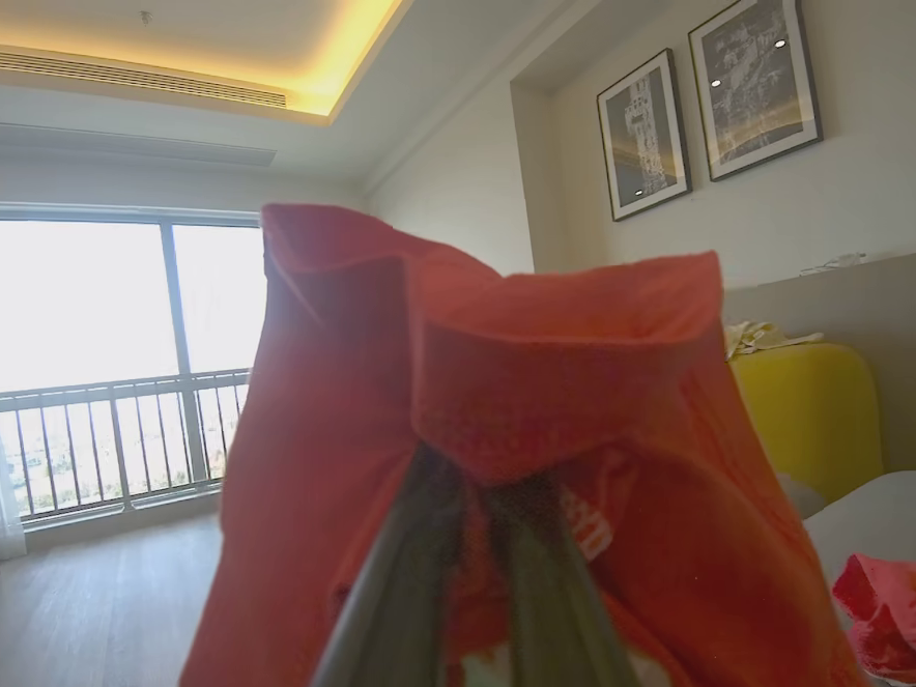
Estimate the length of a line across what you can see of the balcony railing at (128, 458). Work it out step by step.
Actual size ~ 74.3 cm
Edge pixels: (120, 381), (133, 503)
Apparent size = sqrt((133 - 120)**2 + (503 - 381)**2) = 123 px
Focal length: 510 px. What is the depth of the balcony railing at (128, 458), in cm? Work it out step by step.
Depth = focal length * actual size / apparent size = 510 * 74.3 / 123 = 308.1 cm
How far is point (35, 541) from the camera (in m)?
2.654
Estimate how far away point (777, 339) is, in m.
1.409
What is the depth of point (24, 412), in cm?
276.5
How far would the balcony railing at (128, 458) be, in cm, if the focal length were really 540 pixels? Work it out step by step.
Depth = focal length * actual size / apparent size = 540 * 74.3 / 123 = 326.2 cm
